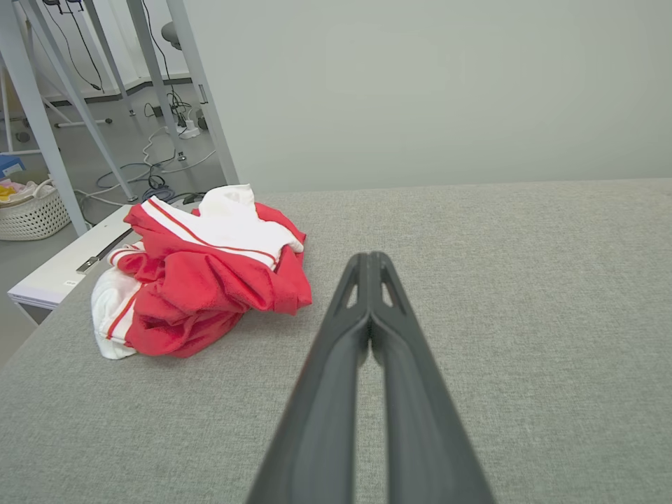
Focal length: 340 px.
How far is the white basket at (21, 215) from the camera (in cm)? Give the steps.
Real span ≈ 12.9 cm
Edges: (14, 202), (34, 239)
Apparent span = √((34 − 14)² + (239 − 202)²) = 42 px
Depth = focal length × real span ÷ apparent span = 340 × 12.9 ÷ 42 = 104.4 cm
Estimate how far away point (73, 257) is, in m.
0.71
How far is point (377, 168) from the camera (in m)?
0.69
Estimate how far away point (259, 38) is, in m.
0.56
